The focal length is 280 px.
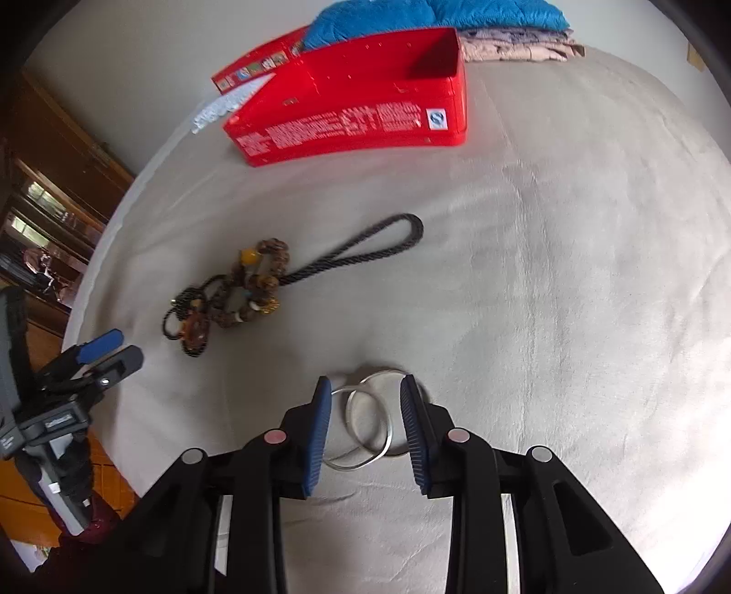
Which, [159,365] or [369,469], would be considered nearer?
[369,469]

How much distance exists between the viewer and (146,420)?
0.198 meters

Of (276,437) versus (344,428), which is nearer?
(276,437)

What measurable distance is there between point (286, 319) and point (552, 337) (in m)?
0.168

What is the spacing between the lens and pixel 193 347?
203 millimetres

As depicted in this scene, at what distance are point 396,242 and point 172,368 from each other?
22.0 cm

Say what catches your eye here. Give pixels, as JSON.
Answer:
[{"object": "wooden floor", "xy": [17, 509]}]

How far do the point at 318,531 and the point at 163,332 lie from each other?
8.98 inches

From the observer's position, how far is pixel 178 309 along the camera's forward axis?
0.229 metres

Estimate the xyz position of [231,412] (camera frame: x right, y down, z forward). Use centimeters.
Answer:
(-9.4, 7.1, 17.3)

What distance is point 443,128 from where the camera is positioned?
19.1cm

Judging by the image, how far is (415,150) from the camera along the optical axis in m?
0.214

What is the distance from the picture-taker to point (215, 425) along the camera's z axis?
0.568 ft

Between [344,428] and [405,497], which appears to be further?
[344,428]

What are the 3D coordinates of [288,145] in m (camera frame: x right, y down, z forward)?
(-0.078, -0.171, 0.244)

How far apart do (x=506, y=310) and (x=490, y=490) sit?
11.6 cm

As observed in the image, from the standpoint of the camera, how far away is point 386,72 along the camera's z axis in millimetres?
306

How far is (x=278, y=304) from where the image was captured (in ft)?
0.635
